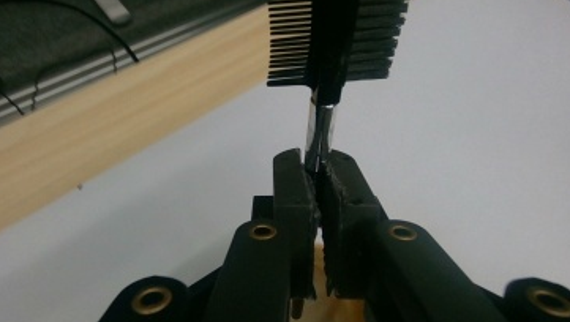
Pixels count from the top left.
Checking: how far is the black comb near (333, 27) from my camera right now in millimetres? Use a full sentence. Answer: From the viewpoint of this photo, the black comb near (333, 27) is 78 mm away.
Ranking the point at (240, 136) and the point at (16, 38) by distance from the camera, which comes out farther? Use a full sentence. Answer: Of the point at (240, 136) and the point at (16, 38), the more distant from the viewpoint is the point at (16, 38).
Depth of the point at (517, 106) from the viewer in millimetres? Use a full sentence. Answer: The point at (517, 106) has a depth from the camera of 357 mm.
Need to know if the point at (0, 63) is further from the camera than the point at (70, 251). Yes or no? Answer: yes
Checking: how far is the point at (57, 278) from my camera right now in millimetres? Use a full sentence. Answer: The camera is separated from the point at (57, 278) by 225 mm.
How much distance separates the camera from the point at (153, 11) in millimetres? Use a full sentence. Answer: The point at (153, 11) lies at roughly 1306 mm from the camera.
